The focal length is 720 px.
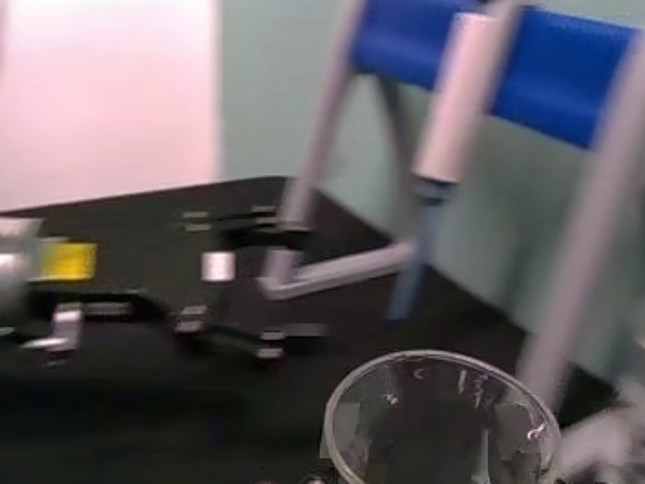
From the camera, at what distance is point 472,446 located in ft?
0.569

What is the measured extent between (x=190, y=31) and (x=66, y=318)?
2.570 feet

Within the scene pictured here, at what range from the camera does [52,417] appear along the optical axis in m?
0.478

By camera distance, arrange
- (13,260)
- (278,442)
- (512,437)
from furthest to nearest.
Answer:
(278,442) → (13,260) → (512,437)

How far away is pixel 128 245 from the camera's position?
0.401m

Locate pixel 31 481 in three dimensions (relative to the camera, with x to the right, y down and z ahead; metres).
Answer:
(-0.162, 0.134, 0.428)

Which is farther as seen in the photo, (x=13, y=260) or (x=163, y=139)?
(x=163, y=139)

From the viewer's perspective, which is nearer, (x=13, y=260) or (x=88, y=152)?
(x=13, y=260)

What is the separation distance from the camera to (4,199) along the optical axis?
1075mm

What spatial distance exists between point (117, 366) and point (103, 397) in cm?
3.6

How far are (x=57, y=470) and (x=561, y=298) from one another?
30.3cm

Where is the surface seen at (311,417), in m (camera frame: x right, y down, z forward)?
(-0.006, 0.116, 0.485)

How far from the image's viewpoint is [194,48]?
3.554ft

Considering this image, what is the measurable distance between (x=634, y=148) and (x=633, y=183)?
1.9 centimetres

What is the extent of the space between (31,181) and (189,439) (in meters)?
0.732

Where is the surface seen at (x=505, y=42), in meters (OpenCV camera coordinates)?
(0.108, -0.118, 0.413)

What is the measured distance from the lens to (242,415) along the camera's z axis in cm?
48.6

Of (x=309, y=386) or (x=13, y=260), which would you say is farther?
(x=309, y=386)

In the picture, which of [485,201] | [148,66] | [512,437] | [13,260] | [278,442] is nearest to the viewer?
[512,437]

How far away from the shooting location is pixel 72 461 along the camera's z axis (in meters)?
0.444

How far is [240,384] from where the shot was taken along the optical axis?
517 millimetres

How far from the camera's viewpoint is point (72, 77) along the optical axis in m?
1.035

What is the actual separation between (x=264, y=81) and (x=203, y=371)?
0.538m
